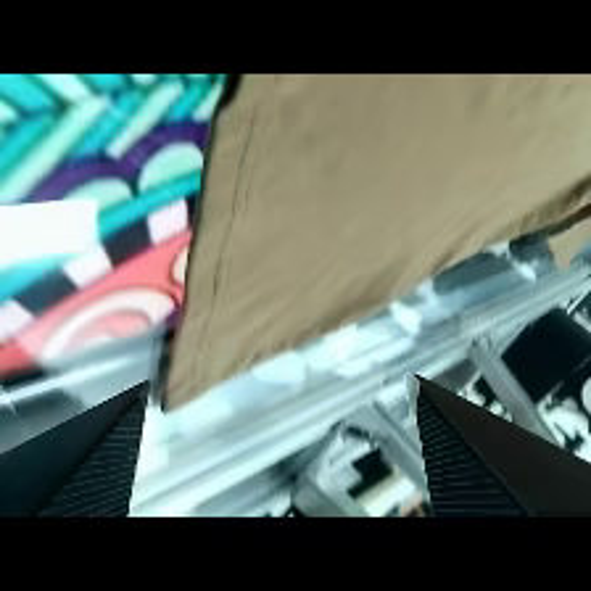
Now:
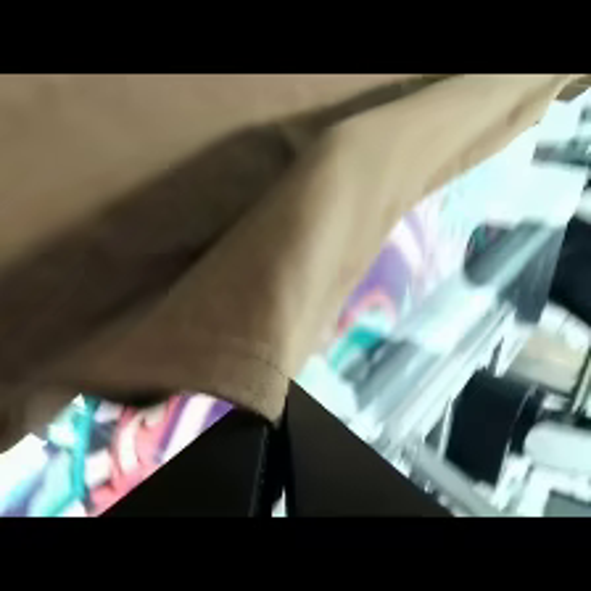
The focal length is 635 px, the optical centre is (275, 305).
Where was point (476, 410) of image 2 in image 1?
[542, 342]
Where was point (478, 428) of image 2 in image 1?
[536, 361]
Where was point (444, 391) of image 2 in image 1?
[524, 310]
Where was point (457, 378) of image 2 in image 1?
[538, 305]
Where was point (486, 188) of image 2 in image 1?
out of view
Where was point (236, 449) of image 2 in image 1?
on the gripper
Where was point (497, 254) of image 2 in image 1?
out of view
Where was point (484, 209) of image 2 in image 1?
out of view
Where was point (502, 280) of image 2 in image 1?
out of view
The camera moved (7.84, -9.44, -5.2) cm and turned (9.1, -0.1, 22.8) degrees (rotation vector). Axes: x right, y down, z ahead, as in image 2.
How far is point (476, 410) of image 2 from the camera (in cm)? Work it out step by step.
In image 1: (542, 342)
Lens distortion: small
Without the rotation = (542, 342) rotated by (-9.1, 0.1, -22.8) degrees = (559, 333)
Disparity in x = 559 - 476 = 83 px
Pixels from centre = 559 - 275 = 284 px
Depth = (focal length * move right - pixels from centre * move ahead) / disparity = (635 * 7.84 - 284 * (-5.2)) / 83 = (4978.4 - (-1476.8)) / 83 = 6455.2 / 83 = 77.8 cm
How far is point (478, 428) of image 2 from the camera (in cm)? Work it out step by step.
In image 1: (536, 361)
Lens distortion: small
Without the rotation = (536, 361) rotated by (-9.1, 0.1, -22.8) degrees = (562, 353)
Disparity in x = 562 - 478 = 84 px
Pixels from centre = 562 - 275 = 287 px
Depth = (focal length * move right - pixels from centre * move ahead) / disparity = (635 * 7.84 - 287 * (-5.2)) / 84 = (4978.4 - (-1492.4)) / 84 = 6470.8 / 84 = 77.0 cm
